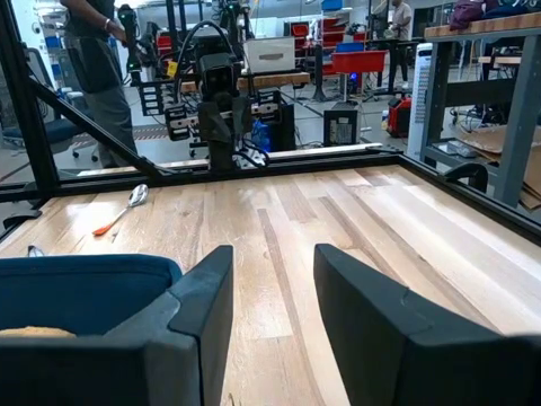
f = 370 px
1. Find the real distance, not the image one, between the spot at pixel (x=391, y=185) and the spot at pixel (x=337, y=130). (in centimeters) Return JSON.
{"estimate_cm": 202.9}
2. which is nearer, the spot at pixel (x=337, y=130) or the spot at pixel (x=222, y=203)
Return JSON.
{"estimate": "spot at pixel (x=222, y=203)"}
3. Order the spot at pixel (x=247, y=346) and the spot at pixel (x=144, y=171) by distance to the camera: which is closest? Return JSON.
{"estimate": "spot at pixel (x=247, y=346)"}
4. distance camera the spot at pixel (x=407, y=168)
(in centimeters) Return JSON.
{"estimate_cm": 73.7}
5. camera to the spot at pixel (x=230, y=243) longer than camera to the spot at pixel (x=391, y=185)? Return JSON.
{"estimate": false}
